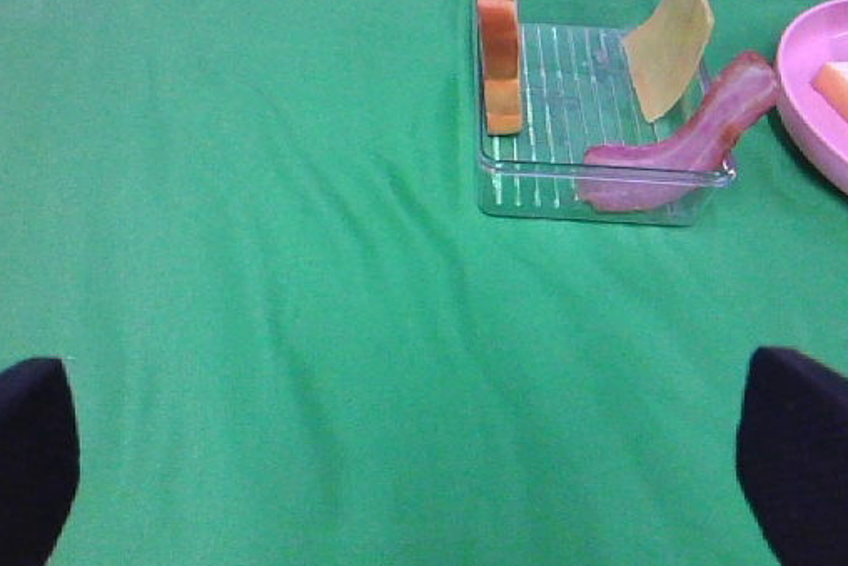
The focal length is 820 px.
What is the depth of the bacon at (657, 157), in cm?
41.2
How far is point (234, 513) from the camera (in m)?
0.352
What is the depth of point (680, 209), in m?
0.463
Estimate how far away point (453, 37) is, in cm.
56.3
